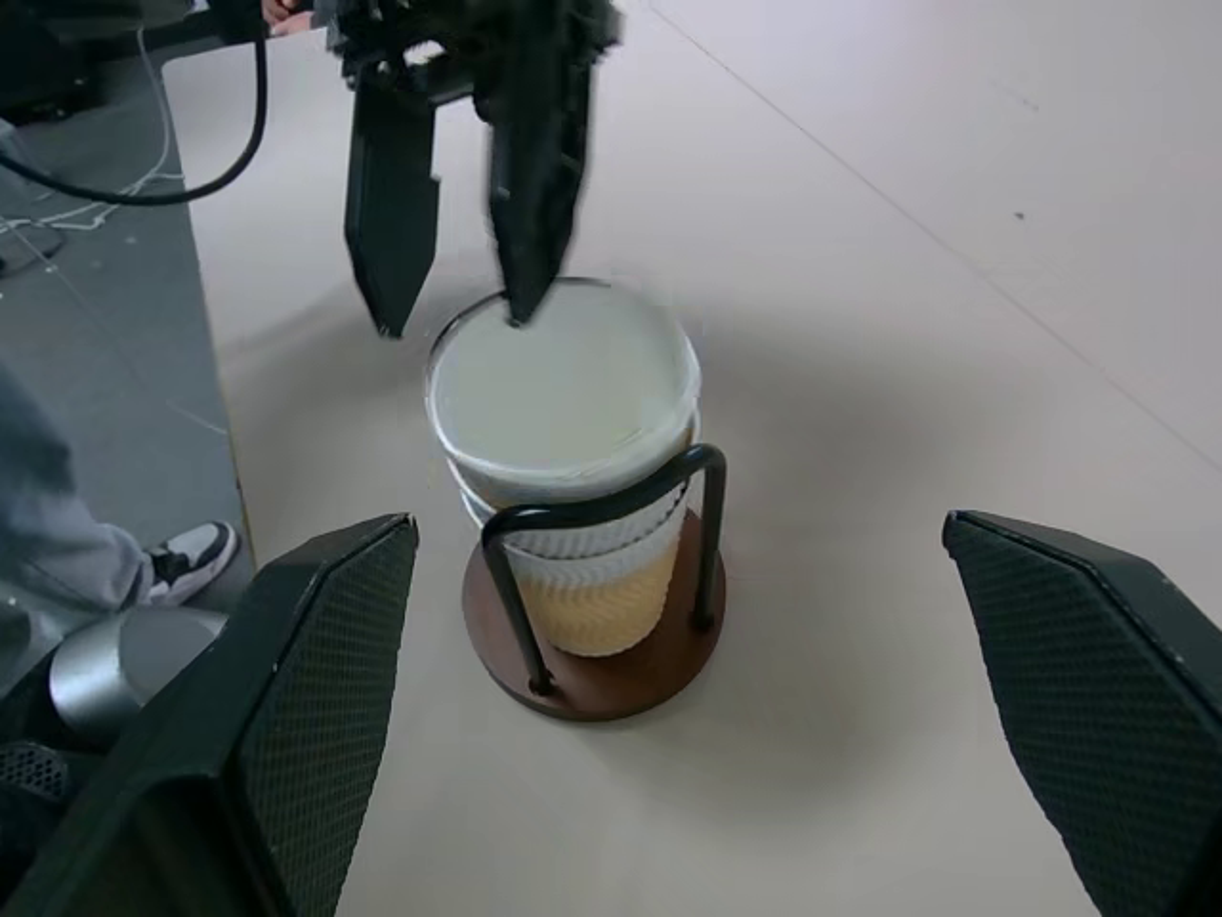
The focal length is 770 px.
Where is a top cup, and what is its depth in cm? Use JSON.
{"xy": [562, 409], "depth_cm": 19.7}
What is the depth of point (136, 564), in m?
1.024
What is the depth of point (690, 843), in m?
0.254
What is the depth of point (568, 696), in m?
0.277
